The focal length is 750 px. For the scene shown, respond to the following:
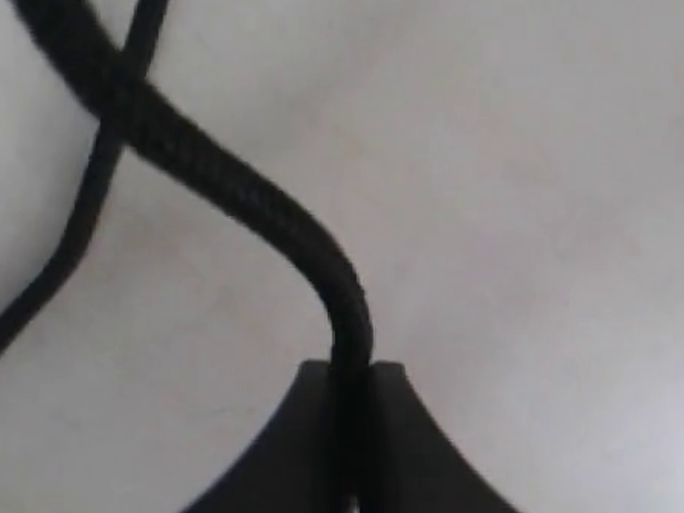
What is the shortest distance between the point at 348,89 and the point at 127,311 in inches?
3.32

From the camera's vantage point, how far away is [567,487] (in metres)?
0.271

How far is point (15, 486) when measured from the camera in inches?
7.91

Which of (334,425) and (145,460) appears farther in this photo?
(145,460)

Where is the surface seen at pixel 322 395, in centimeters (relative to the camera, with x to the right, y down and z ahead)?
(-0.3, 1.9, 10.4)

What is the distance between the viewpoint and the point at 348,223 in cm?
21.5

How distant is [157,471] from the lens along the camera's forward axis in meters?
0.214

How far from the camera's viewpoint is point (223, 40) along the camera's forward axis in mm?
189

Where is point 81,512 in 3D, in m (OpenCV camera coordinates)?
(-0.072, 0.070, 0.209)

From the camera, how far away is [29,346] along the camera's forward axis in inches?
7.57

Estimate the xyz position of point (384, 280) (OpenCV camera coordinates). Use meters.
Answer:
(0.013, 0.007, 0.224)

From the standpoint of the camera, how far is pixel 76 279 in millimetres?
192

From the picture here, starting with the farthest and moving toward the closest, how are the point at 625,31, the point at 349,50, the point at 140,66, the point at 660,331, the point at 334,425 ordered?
the point at 660,331 > the point at 625,31 > the point at 349,50 > the point at 140,66 > the point at 334,425

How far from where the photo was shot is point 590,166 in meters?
0.240

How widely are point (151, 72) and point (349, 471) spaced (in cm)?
11.5

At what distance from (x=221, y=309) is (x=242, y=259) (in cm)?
1.5

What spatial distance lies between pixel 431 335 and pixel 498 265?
0.031 meters

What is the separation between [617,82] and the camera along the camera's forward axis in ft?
0.774

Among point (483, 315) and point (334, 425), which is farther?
point (483, 315)

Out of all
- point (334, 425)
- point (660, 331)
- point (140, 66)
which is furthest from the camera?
point (660, 331)

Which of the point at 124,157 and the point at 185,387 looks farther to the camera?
the point at 185,387

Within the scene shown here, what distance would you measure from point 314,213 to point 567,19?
0.316ft

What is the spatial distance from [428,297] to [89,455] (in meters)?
0.107
